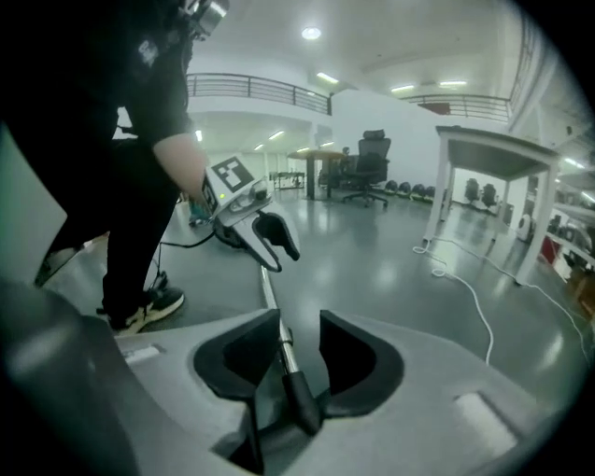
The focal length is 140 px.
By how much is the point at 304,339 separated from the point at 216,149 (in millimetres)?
6337

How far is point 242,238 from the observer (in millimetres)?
206

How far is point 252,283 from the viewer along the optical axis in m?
0.54

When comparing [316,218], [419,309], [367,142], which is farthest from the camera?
[367,142]

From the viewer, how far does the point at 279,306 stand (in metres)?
0.44

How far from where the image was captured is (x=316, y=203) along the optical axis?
223.1 cm

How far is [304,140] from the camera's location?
5205 millimetres

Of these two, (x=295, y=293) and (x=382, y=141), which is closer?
(x=295, y=293)

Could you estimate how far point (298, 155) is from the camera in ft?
7.61

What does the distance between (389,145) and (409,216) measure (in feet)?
3.90

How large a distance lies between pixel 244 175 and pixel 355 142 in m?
5.51

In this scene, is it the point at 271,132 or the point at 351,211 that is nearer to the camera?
the point at 351,211

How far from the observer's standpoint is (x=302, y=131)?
4985 mm

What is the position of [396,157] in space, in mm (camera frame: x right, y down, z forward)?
(3036, -2488, 3432)

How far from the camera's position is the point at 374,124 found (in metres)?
3.50

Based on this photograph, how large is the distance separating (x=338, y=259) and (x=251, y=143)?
595.9cm

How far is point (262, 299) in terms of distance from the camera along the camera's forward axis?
1.525 feet

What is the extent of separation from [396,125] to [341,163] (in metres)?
2.26

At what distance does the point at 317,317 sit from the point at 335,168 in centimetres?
436.6

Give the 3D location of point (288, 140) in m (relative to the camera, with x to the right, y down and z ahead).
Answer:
(-0.389, -4.012, 5.089)

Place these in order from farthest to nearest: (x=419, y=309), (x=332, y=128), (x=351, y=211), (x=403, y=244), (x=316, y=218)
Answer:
1. (x=332, y=128)
2. (x=351, y=211)
3. (x=316, y=218)
4. (x=403, y=244)
5. (x=419, y=309)

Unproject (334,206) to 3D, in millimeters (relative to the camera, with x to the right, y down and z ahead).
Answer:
(534, -448, 1945)

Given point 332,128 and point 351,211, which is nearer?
point 351,211
